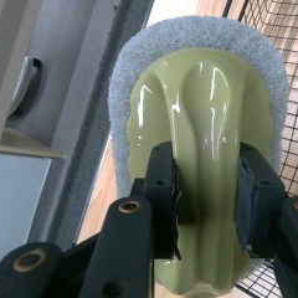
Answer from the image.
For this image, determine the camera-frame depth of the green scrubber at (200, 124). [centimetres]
8.7 cm
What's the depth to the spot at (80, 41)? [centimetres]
150.3 cm
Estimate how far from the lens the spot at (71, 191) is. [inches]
53.9 in
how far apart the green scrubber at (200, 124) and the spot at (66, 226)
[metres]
1.391 m
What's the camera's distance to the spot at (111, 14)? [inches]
54.4 in
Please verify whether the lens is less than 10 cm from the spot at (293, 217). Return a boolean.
true
